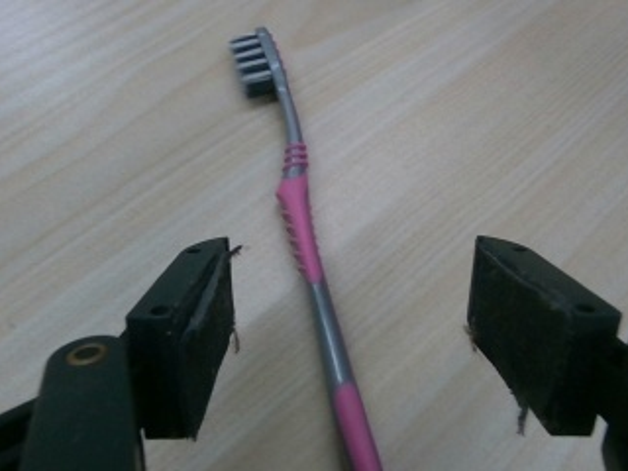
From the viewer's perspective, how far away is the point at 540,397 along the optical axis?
7.4cm

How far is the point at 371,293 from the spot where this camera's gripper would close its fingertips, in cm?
3.3

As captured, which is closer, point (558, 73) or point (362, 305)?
point (362, 305)

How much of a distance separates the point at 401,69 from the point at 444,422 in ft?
0.437

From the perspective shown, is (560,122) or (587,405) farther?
(560,122)

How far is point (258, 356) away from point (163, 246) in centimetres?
4.9

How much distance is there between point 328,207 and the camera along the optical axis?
0.152 m

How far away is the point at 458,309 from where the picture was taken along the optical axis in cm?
14.2

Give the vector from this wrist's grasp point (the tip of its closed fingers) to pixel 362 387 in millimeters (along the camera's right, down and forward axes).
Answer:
(4, 40, 19)

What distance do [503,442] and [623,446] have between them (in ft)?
0.250

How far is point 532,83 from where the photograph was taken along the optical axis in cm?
17.5

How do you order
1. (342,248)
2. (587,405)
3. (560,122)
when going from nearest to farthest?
(587,405), (342,248), (560,122)

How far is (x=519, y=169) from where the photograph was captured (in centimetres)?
16.1

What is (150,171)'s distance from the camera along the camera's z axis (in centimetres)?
15.4

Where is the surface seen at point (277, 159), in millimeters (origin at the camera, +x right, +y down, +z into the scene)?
(-13, -28, 158)

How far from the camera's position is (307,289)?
14.2 cm

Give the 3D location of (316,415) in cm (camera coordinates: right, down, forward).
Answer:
(0.1, 5.5, 12.9)

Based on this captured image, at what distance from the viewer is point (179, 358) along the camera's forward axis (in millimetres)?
68

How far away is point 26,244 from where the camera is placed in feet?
0.469

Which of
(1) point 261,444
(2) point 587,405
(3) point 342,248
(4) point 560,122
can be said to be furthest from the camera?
(4) point 560,122

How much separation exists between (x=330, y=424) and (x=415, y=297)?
0.049 m

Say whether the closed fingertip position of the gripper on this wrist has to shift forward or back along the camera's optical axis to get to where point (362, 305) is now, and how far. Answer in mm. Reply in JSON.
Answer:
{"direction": "forward", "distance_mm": 28}

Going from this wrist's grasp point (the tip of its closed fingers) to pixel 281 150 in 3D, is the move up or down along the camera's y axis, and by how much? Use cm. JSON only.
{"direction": "up", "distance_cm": 3.9}

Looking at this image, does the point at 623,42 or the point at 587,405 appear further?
the point at 623,42

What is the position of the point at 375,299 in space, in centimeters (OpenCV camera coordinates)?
(2.1, 2.1, 14.2)

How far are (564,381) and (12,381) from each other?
0.479ft

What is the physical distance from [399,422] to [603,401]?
0.238ft
